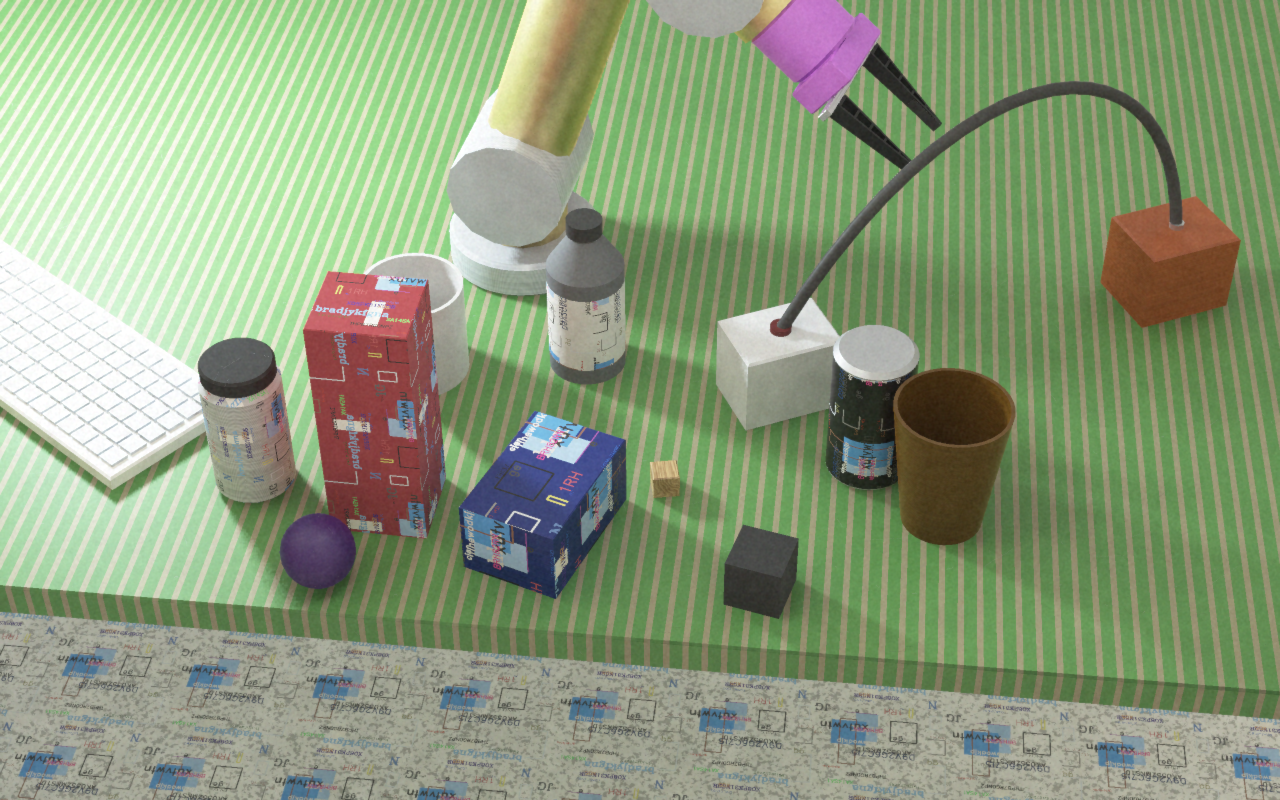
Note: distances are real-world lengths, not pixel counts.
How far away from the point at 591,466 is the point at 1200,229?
591 millimetres

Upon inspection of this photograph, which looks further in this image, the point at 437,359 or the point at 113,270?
the point at 113,270

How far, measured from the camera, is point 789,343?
1.698 metres

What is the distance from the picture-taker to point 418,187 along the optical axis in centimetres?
198.9

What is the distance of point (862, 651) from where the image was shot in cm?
154.1

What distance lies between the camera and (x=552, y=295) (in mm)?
1727

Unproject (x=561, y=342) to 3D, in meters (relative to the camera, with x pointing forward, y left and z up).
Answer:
(1.750, 0.065, 0.048)

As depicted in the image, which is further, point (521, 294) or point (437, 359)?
point (521, 294)

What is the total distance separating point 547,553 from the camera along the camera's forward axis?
5.095ft

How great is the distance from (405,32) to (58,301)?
542 mm

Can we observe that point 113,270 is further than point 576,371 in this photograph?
Yes

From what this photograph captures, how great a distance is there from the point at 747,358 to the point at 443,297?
0.277 meters

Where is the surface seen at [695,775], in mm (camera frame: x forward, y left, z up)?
(2632, -69, -470)

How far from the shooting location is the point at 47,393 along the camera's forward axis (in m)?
1.745

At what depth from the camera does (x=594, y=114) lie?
2.082 metres

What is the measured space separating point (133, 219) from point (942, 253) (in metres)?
0.747

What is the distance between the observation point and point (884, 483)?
1663mm

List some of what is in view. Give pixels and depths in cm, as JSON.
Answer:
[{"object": "cube", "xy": [760, 571], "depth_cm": 154.3}, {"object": "cup", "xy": [949, 472], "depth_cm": 156.0}]
